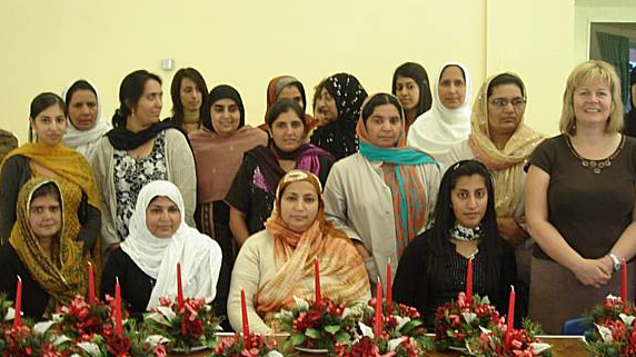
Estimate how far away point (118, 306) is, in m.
2.240
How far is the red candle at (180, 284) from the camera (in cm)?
258.6
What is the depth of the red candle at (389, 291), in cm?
245.1
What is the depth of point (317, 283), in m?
2.538
